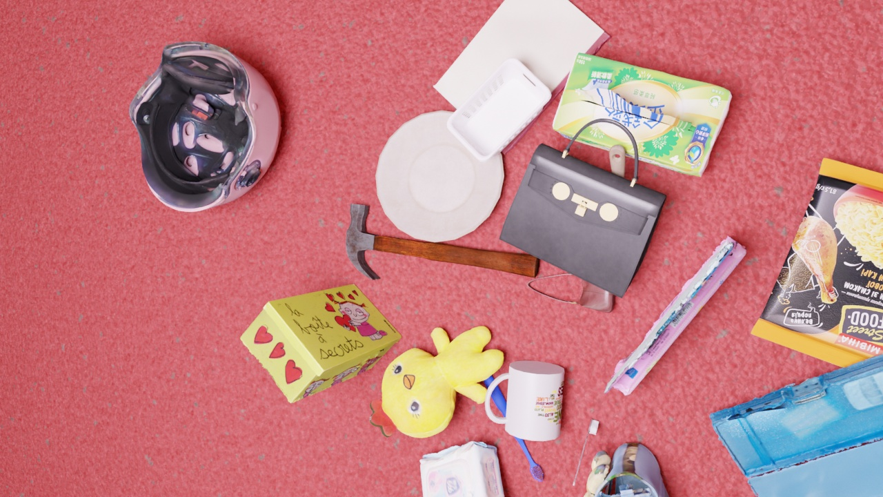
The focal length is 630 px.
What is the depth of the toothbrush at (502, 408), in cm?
90.5
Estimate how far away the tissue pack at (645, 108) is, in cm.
76.6
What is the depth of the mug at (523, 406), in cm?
86.1
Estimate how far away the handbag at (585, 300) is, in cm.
86.5
